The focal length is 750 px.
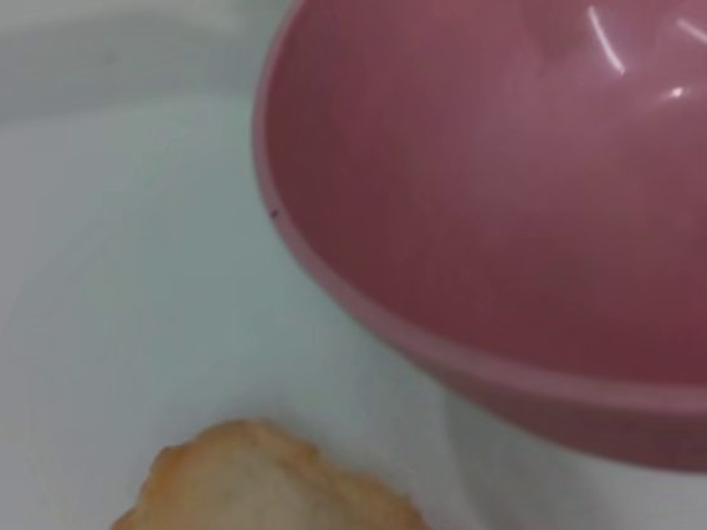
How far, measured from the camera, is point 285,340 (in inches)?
10.14

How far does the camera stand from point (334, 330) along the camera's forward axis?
0.26m

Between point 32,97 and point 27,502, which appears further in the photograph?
point 32,97

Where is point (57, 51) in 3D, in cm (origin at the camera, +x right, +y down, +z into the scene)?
(-12.8, -9.2, 32.8)

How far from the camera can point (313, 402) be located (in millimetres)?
245

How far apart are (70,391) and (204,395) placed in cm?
4.2

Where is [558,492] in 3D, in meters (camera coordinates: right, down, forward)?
(0.063, 0.070, 0.235)

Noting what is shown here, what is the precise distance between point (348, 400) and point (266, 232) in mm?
74

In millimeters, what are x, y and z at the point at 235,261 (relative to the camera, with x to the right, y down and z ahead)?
(-43, -1, 275)

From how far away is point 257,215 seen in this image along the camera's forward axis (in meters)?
0.29

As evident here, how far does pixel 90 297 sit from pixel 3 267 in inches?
1.32

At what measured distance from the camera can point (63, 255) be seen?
10.66 inches

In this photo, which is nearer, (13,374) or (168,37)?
(13,374)

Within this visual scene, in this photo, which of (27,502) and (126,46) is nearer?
(27,502)

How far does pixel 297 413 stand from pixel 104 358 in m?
0.07

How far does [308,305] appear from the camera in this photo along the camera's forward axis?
0.27 m

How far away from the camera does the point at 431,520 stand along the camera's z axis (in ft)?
0.74

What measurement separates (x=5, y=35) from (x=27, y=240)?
0.11m

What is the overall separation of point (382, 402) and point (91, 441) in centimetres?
9.2

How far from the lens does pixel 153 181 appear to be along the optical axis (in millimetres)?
292

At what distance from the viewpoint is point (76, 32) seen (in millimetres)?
335
